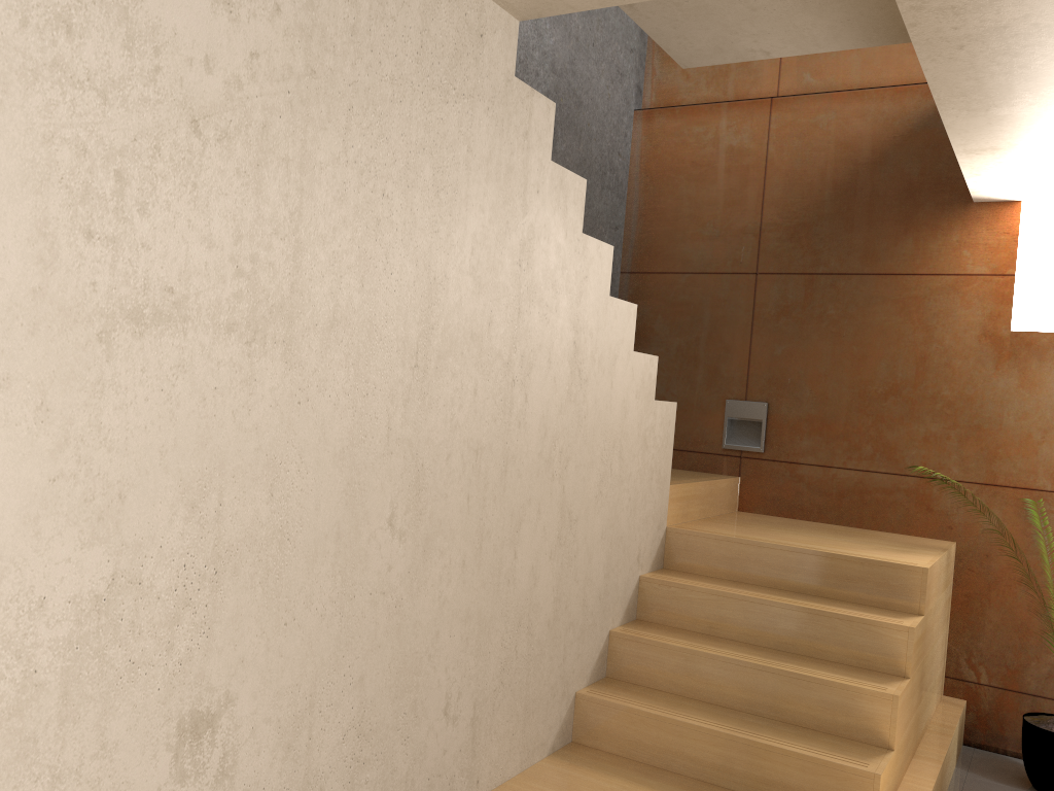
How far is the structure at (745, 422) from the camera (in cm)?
483.7
